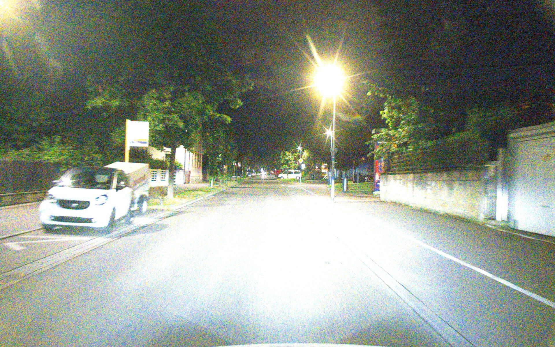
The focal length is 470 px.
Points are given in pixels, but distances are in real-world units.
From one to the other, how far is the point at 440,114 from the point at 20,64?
2166 centimetres

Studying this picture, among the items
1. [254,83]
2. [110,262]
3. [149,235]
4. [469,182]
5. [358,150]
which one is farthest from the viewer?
[358,150]

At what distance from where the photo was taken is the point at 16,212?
1506 centimetres

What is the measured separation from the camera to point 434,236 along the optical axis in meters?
11.1

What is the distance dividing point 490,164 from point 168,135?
14.3 meters

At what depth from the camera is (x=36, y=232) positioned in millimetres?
10569

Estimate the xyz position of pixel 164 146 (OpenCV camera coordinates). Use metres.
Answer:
(-5.41, -1.06, 21.58)

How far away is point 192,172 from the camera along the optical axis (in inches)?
2140

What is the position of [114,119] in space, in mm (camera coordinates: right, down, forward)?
(-8894, -2575, 24737)

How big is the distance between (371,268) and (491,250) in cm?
290

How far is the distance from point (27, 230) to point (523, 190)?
12649 millimetres

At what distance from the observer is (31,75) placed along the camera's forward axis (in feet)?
82.5

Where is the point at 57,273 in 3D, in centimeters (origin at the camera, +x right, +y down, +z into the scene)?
(-339, 148, 704)

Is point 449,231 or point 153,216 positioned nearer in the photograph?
point 449,231

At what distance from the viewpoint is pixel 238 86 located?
22887 millimetres

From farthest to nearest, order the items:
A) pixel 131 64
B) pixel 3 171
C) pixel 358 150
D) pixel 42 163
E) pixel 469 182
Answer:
1. pixel 358 150
2. pixel 131 64
3. pixel 42 163
4. pixel 3 171
5. pixel 469 182

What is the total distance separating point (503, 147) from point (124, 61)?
1544 cm

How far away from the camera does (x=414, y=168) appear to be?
2028cm

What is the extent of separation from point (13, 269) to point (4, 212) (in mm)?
8917

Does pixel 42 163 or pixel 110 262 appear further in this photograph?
pixel 42 163

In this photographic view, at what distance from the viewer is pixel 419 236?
11.0 m

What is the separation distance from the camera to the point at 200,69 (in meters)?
21.9

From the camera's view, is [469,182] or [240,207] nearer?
[469,182]
